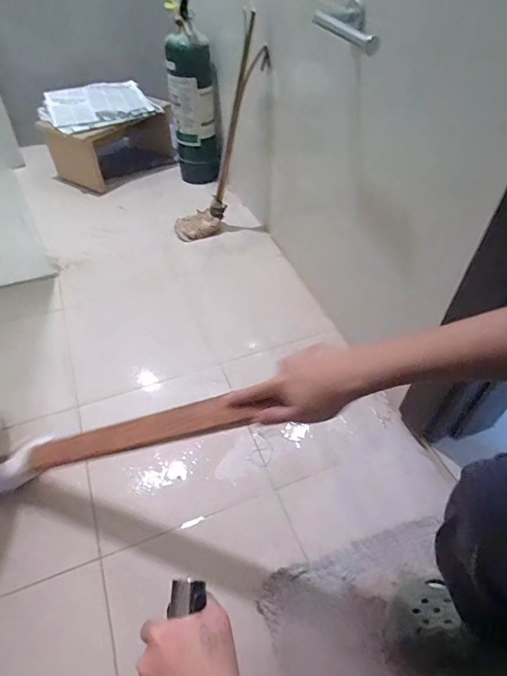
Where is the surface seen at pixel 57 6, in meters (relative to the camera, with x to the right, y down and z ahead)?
(-0.678, -1.143, 1.480)

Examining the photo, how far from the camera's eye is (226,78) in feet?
4.369

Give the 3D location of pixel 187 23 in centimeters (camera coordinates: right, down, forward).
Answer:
(-18.6, -88.0, 120.0)

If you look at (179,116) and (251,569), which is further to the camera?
(179,116)

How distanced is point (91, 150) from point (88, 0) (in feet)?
1.797

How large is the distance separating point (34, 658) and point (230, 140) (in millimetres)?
1193

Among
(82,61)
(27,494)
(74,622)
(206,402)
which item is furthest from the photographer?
(82,61)

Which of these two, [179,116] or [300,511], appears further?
[179,116]

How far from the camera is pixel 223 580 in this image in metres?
0.627

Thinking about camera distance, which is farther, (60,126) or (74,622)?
(60,126)

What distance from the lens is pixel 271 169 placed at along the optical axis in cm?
120.2

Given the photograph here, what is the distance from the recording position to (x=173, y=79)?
1.329 m

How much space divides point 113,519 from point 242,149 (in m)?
0.984

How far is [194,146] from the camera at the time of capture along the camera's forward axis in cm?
138.8

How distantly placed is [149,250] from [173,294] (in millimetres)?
224

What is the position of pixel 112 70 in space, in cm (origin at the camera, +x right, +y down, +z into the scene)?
(-52.7, -99.9, 159.8)

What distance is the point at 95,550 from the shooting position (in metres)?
0.657

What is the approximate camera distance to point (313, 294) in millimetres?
1033

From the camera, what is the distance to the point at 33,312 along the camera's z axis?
39.67 inches

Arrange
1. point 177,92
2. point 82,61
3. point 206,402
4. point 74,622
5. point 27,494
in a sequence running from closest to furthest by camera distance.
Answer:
1. point 206,402
2. point 74,622
3. point 27,494
4. point 177,92
5. point 82,61

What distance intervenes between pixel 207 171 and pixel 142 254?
0.470m

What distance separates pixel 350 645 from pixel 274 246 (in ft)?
3.075

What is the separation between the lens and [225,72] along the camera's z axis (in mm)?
1324
